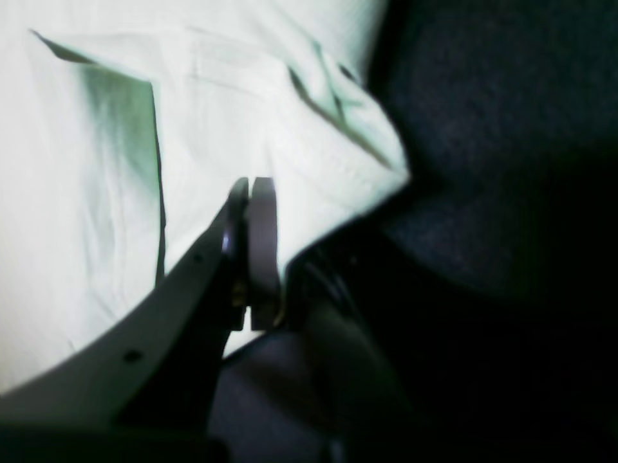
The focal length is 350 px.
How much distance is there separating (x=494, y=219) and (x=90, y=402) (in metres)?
0.083

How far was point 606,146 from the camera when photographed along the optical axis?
6.9 cm

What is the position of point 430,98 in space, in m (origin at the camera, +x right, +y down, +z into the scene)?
(0.028, -0.031, 0.084)

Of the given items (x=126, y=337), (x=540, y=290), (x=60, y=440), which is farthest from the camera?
(x=540, y=290)

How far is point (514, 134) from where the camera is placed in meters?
0.077

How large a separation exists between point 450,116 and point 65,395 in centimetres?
8.9

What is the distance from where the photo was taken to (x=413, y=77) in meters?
0.086

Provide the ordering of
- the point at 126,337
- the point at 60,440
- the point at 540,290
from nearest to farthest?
the point at 60,440, the point at 126,337, the point at 540,290

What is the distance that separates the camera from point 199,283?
7.3 cm

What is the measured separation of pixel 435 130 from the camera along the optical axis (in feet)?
0.279

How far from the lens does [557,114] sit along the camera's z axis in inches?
2.84

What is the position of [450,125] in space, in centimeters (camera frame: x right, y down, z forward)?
(3.2, -2.4, 8.3)

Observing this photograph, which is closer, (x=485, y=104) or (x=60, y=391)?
(x=60, y=391)

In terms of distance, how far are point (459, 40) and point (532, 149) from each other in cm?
2.7

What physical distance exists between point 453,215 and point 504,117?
2.3cm

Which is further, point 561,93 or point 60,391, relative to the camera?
point 561,93

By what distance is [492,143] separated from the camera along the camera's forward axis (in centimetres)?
7.9

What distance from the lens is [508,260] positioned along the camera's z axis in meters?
0.083

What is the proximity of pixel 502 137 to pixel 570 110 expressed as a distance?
0.038 ft

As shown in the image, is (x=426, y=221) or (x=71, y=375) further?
(x=426, y=221)

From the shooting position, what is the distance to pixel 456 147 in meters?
0.083

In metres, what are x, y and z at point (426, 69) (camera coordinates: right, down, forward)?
(0.026, -0.037, 0.083)
